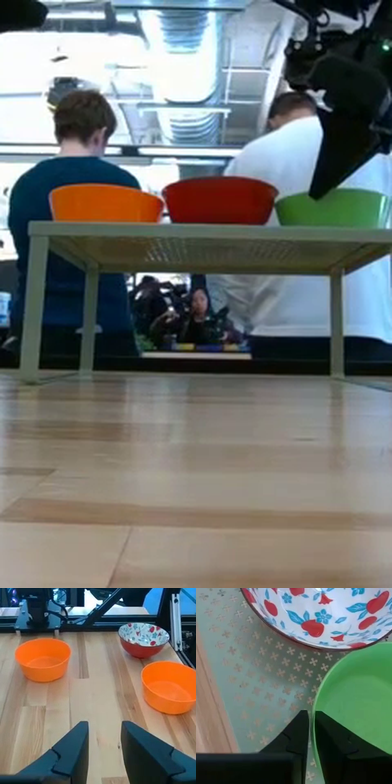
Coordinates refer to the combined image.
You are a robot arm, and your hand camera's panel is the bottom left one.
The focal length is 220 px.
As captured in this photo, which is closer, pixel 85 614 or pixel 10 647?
pixel 10 647

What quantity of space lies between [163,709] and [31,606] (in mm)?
429

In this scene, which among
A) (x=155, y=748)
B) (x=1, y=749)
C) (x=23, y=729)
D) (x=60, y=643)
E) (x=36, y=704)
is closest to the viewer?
(x=155, y=748)

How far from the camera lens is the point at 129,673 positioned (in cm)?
49.8

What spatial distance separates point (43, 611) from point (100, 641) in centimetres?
17.3

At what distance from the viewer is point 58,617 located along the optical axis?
25.09 inches

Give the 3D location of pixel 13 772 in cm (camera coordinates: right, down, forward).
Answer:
(-12.2, 12.4, 30.1)

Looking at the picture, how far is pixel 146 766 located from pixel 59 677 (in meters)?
0.41

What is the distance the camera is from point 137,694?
0.45 metres

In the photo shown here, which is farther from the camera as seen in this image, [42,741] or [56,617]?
[56,617]

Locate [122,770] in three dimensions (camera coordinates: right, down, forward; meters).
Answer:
(0.035, 0.123, 0.316)

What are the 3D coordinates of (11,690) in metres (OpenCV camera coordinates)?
(-0.176, 0.009, 0.431)

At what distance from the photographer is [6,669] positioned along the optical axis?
1.595 ft

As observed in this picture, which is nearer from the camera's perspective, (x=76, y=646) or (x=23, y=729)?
(x=23, y=729)

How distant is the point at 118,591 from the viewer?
621 millimetres

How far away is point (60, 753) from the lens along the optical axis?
0.07m

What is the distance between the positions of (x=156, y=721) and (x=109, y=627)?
0.35 metres

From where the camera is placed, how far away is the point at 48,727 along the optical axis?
1.207 ft

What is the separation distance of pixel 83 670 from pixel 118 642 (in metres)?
0.16

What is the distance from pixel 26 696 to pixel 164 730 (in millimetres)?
264

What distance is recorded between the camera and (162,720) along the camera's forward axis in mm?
395

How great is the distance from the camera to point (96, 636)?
2.058ft

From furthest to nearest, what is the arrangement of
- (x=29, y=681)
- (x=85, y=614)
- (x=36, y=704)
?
1. (x=85, y=614)
2. (x=29, y=681)
3. (x=36, y=704)
